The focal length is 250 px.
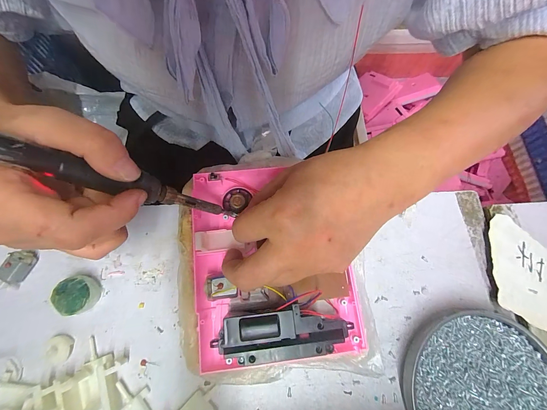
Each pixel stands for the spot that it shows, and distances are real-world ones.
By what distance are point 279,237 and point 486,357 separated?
9.39 inches

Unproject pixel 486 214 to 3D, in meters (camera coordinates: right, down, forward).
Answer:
(0.237, 0.010, 0.278)

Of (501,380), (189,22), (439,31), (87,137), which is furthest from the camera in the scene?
(501,380)

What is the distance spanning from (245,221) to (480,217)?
10.76 inches

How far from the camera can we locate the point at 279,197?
6.24 inches

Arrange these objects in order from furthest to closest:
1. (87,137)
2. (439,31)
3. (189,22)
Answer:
(439,31), (189,22), (87,137)

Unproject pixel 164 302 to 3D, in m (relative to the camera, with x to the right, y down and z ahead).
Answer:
(-0.104, 0.093, 0.237)

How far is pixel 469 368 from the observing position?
0.23 meters

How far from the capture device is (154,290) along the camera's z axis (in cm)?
24.1

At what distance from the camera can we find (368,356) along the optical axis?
0.664 ft

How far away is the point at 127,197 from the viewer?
14.6 centimetres

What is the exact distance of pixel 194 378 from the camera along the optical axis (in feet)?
0.72

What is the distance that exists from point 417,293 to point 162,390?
256 mm

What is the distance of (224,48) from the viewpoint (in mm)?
191

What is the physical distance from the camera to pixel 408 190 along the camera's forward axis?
16.9 centimetres

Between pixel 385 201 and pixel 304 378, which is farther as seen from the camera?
pixel 304 378

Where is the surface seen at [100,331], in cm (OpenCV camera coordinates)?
(-15.9, 11.6, 22.8)

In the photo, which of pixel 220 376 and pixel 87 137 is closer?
pixel 87 137

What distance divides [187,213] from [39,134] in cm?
11.1

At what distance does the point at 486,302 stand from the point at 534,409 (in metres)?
0.09

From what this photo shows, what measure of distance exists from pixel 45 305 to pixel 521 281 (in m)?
0.46

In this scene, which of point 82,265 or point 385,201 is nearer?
point 385,201

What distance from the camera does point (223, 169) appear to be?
243 mm
